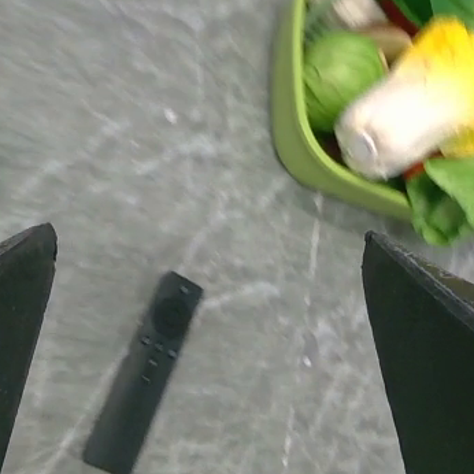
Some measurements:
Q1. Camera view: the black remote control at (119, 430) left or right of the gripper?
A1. Left, that's it.

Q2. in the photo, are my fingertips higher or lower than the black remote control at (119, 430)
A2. The fingertips are higher in the photo.

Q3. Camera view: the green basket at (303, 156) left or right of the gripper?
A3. Right, that's it.

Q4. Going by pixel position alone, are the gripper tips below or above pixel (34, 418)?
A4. In the camera image, the gripper tips are above pixel (34, 418).

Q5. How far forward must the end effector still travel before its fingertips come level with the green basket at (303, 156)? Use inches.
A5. 9.9 in.

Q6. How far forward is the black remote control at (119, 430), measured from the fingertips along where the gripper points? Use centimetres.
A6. Around 2.0 cm forward.

